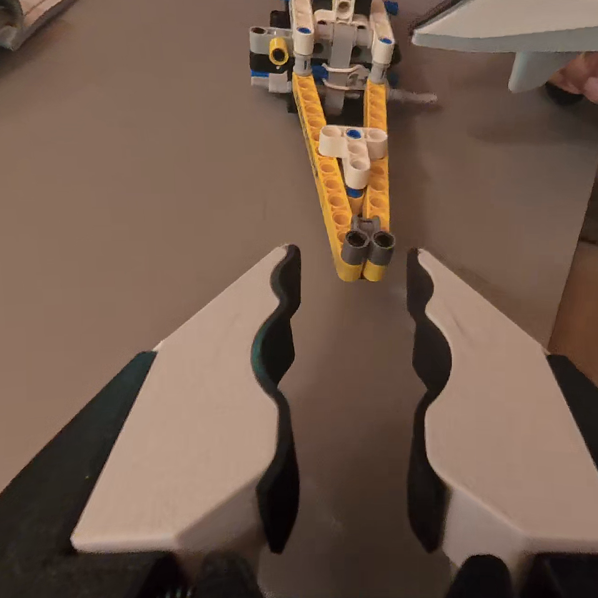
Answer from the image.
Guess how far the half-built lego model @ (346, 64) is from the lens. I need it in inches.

8.0 in

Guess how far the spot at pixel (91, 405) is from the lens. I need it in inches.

3.4 in

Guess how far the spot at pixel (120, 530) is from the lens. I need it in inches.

2.7 in

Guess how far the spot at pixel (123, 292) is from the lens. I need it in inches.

7.4 in

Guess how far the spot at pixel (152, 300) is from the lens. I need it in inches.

7.3 in

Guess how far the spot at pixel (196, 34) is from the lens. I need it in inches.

10.1 in

